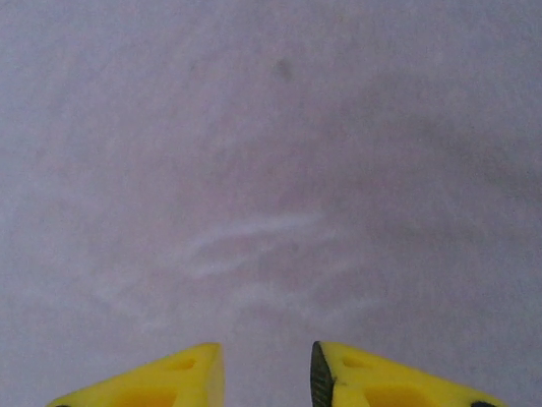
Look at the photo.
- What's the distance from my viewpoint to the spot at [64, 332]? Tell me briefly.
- Looks like 17.6 cm.
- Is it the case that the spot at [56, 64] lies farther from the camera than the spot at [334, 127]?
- yes
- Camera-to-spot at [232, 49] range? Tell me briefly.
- Maybe 12.5 cm.
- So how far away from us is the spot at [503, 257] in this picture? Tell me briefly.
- Around 11.3 cm.
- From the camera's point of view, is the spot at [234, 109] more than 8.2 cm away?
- yes
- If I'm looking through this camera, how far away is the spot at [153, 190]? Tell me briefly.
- About 14.5 cm from the camera.
